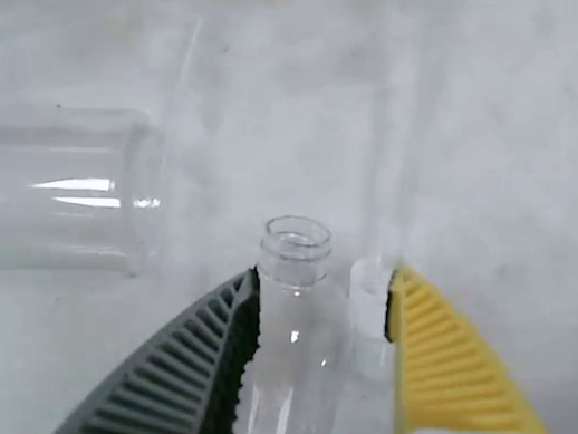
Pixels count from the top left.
(1) Depth reading at point column 343, row 244?
1. 7 inches
2. 26 inches
3. 13 inches
Solution: 1. 7 inches
(2) Is point column 22, row 0 nearer to the camera than point column 413, row 337, or the other way round?
1. point column 22, row 0
2. point column 413, row 337
Solution: 2. point column 413, row 337
(3) Under 6.6 inches from the camera, point column 463, row 375?
1. No
2. Yes
Solution: 2. Yes
(4) In this picture, how far from the camera is point column 325, row 407?
1. 4 inches
2. 23 inches
3. 8 inches
4. 13 inches
Solution: 3. 8 inches
